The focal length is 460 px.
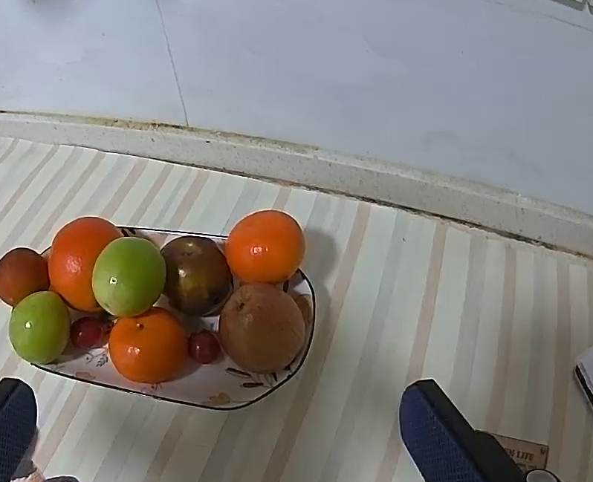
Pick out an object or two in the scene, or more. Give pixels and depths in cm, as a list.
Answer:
- white flowered plate (212, 396): 34.1 cm

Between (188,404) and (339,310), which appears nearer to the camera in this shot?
(188,404)

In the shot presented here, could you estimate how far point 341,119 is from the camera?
0.429 metres

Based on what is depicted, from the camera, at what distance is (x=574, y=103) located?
0.329m

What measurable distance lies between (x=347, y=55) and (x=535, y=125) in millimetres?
179

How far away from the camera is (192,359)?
1.206 feet

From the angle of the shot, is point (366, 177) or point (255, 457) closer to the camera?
point (255, 457)

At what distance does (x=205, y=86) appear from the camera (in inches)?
17.30

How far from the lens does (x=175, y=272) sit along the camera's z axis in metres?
0.358

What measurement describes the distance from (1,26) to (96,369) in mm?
413

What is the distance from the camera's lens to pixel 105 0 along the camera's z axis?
374mm

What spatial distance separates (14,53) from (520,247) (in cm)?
62.3

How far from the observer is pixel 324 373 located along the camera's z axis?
372mm

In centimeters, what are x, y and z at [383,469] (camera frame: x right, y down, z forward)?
(7.4, 17.4, 32.3)

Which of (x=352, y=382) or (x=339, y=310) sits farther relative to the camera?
(x=339, y=310)

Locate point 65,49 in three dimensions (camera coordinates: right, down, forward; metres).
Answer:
(-0.250, -0.220, 0.435)

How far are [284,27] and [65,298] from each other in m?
0.299

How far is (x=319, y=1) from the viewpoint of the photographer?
33.6 centimetres
